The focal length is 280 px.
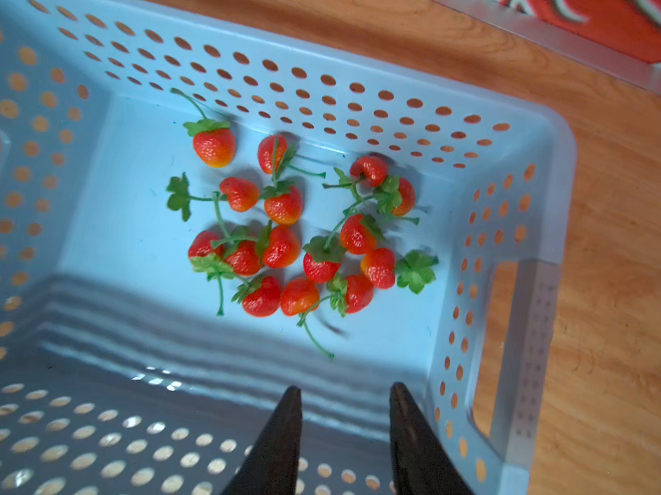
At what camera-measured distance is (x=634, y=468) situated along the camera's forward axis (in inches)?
7.14

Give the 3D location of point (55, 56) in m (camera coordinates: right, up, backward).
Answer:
(-0.160, 0.104, -0.171)

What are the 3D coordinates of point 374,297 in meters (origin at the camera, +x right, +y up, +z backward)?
(0.032, -0.033, -0.197)

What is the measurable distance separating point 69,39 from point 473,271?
0.269 m

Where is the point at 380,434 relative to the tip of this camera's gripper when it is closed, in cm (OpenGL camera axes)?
(2.8, -7.1, -9.5)

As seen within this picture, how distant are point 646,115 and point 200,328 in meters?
0.371

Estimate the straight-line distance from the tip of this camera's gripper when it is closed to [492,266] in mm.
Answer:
107

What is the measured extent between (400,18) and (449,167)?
127 millimetres

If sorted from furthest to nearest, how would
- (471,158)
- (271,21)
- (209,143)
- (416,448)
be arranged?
(271,21)
(209,143)
(471,158)
(416,448)

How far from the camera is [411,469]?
65 mm

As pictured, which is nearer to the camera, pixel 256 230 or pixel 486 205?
pixel 486 205

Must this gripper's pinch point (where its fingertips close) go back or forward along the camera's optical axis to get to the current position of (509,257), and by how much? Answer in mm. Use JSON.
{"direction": "forward", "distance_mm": 42}

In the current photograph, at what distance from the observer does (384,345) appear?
0.194 metres

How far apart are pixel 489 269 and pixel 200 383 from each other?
19.9cm

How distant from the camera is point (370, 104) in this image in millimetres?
149

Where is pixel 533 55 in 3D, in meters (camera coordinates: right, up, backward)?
(0.163, 0.144, -0.210)

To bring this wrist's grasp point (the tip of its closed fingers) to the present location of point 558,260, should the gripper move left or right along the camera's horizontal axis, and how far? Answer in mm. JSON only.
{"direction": "right", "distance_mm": 92}

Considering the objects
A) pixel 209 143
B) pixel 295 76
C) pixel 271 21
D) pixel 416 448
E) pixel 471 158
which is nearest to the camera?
pixel 416 448

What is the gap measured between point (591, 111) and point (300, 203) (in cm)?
23.8

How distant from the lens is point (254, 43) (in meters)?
0.132

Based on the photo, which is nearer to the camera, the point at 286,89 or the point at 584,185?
the point at 286,89

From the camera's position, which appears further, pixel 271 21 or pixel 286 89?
pixel 271 21

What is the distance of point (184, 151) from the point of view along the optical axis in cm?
21.0

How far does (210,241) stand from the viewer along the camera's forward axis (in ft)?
0.612

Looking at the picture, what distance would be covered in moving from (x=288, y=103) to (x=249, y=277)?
10.8cm

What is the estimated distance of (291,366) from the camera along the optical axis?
19.6 cm

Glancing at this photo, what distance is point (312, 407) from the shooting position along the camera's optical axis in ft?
0.637
